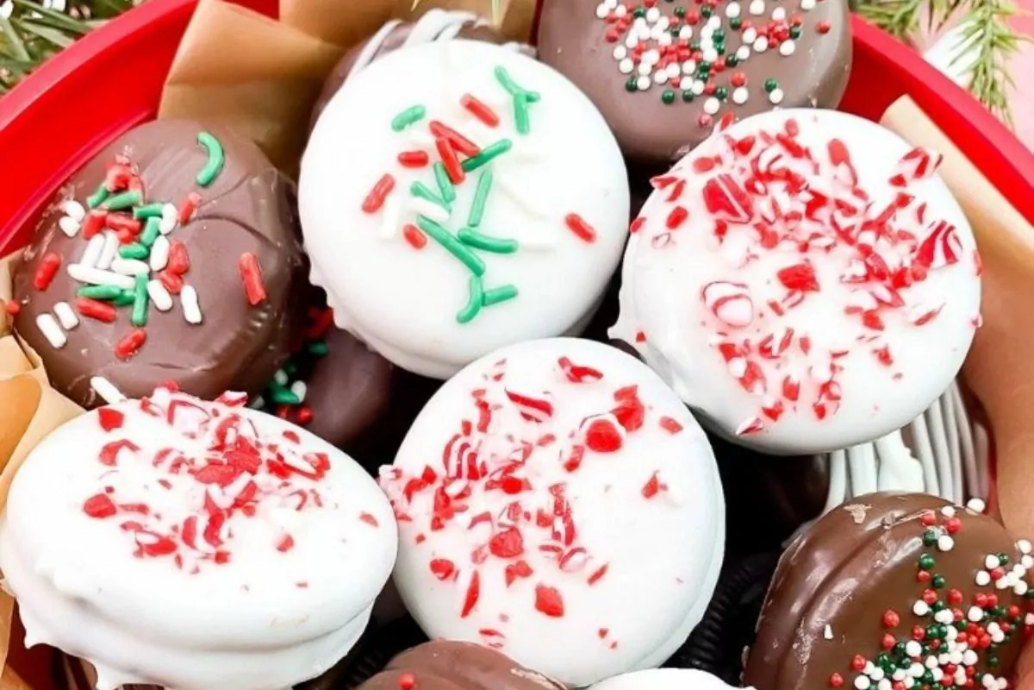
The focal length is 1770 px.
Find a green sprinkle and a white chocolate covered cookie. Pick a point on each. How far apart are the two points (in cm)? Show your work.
Green sprinkle: pixel (451, 244), depth: about 25.0 cm
White chocolate covered cookie: pixel (803, 280), depth: about 24.8 cm
Offset across the image: about 4.9 cm
Depth offset = 25.0 - 24.8 = 0.2 cm
Distance = sqrt(offset across the image^2 + depth offset^2) = sqrt(4.9^2 + 0.2^2) = 4.9 cm
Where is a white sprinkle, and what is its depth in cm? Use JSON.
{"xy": [99, 276], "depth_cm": 25.0}
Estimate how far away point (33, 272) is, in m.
0.255
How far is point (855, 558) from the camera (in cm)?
24.3
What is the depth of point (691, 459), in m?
0.245
